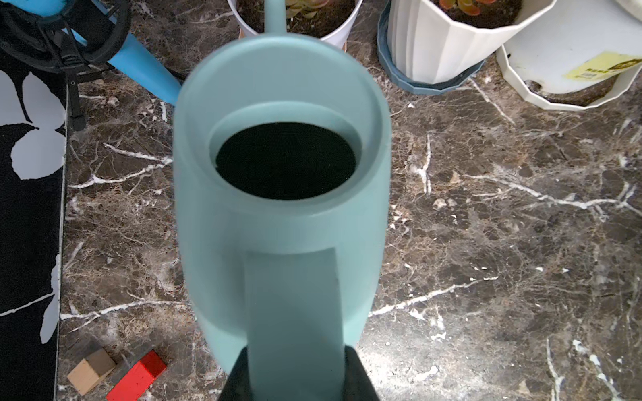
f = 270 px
<question>Can you see whether the black stand at pixel (71,54) or the spot at (508,365) is farther from the camera?</question>
<answer>The spot at (508,365)</answer>
<question>Range to the spot at (198,386)?</question>
<answer>Around 32.0 centimetres</answer>
<question>Tell me if the spot at (114,28) is nearer to the camera than 9 centimetres.</question>
<answer>No</answer>
